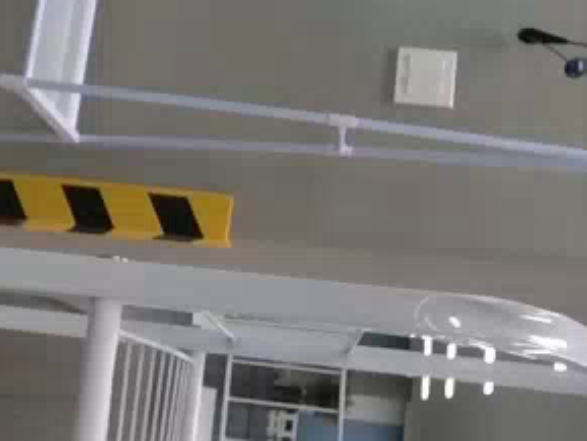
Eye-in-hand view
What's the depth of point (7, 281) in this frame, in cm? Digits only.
29

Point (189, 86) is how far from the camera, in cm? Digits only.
167

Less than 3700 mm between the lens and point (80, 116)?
Yes

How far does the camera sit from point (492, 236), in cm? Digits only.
157

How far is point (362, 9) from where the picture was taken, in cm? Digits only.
170

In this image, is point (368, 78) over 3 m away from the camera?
No

